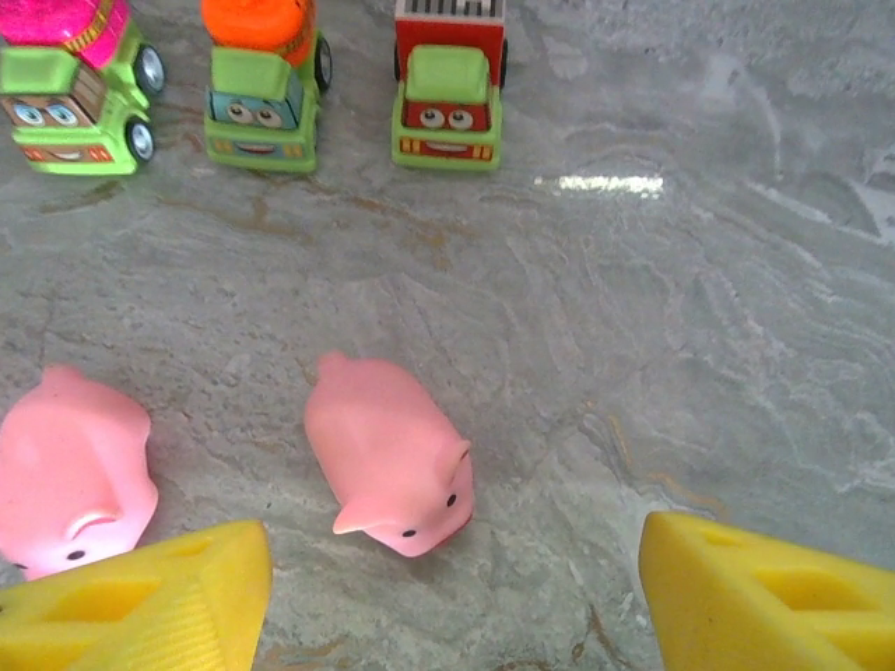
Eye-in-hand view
Looking from the bottom of the picture upward, is the pink pig at 392,455 seen later than the toy trucks at 259,105?
Answer:
No.
Measuring distance in pixels from the image's bottom edge, which of the pink pig at 392,455 or the toy trucks at 259,105 is closer?
Answer:
The pink pig.
